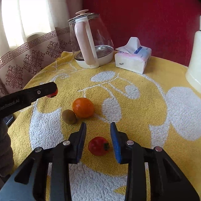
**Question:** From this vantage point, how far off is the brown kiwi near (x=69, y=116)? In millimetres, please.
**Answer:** 160 millimetres.

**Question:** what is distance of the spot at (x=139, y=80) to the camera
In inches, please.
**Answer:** 8.9 inches.

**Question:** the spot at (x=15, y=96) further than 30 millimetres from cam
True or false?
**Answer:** True.

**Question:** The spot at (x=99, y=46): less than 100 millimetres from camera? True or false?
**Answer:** False.

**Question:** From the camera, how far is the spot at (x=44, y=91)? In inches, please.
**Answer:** 4.7 inches.

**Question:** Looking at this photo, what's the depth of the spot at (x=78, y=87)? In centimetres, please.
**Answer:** 23.2 centimetres.

